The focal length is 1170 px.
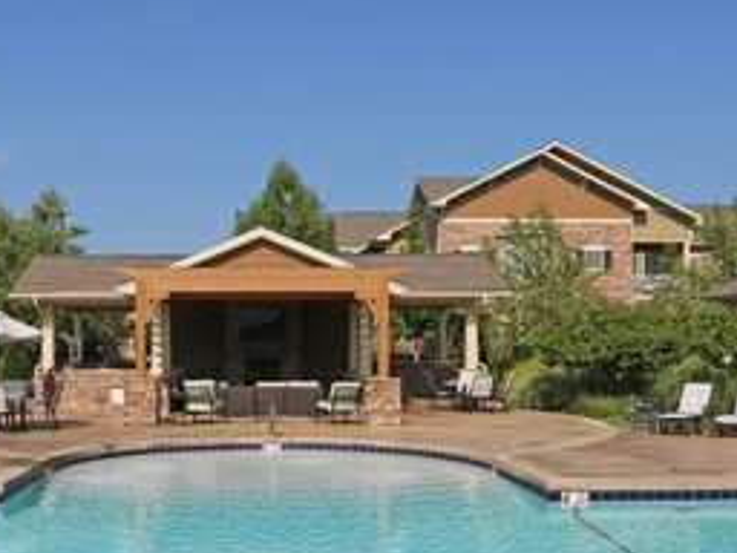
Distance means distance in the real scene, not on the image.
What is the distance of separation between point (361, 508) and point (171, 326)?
17603 mm

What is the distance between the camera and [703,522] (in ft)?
44.0

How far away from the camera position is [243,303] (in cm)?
3211

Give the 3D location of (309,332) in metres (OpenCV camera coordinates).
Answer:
(-1.65, 1.56, 32.28)

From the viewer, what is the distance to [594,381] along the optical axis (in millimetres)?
27930

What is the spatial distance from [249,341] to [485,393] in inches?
322

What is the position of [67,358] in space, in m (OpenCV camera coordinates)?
(-11.15, 3.03, 42.52)

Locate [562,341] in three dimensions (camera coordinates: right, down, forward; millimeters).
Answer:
(4187, 1441, 25959)

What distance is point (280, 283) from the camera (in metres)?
25.2

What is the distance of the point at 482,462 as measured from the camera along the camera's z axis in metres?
17.4

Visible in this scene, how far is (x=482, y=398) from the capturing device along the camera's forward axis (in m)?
27.3

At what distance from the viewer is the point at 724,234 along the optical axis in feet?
147

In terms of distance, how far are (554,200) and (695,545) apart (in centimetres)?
3412

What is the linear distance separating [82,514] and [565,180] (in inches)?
1377

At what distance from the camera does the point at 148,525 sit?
41.4 feet

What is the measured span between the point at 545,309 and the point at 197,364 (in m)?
9.36

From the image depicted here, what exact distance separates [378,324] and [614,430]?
553 cm

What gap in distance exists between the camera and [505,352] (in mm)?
32471
